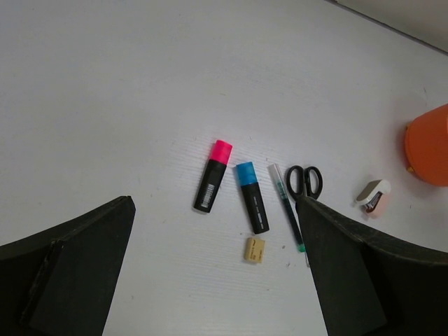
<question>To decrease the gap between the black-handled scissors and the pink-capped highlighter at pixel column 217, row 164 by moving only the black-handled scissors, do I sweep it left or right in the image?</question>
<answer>left</answer>
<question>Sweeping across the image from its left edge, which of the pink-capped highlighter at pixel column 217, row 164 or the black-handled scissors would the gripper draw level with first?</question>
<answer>the pink-capped highlighter</answer>
